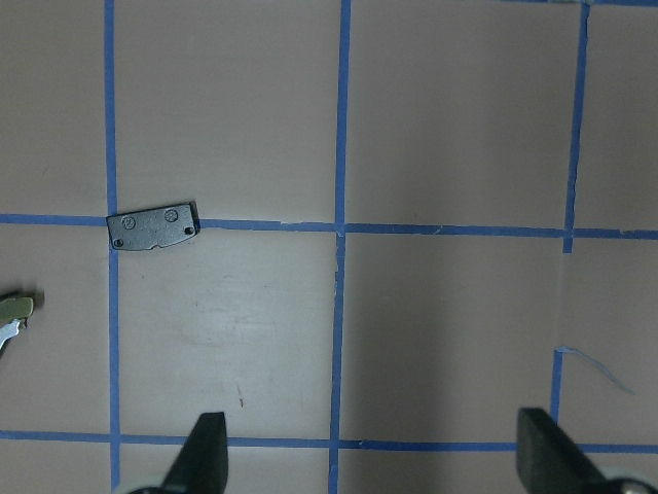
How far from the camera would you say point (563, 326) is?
51.7 cm
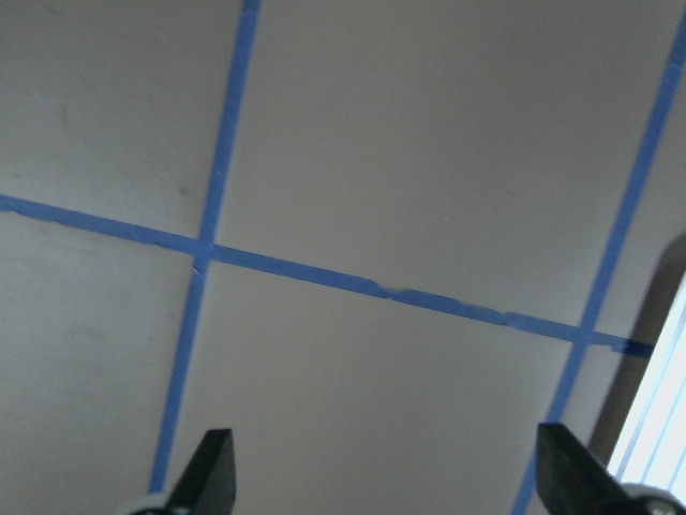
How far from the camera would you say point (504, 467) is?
32.8 cm
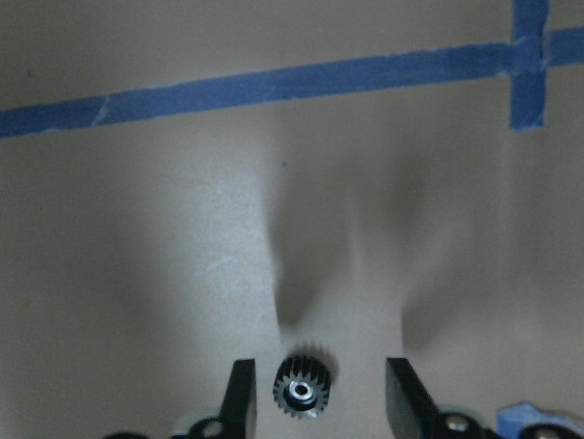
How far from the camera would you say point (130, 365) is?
19.1 cm
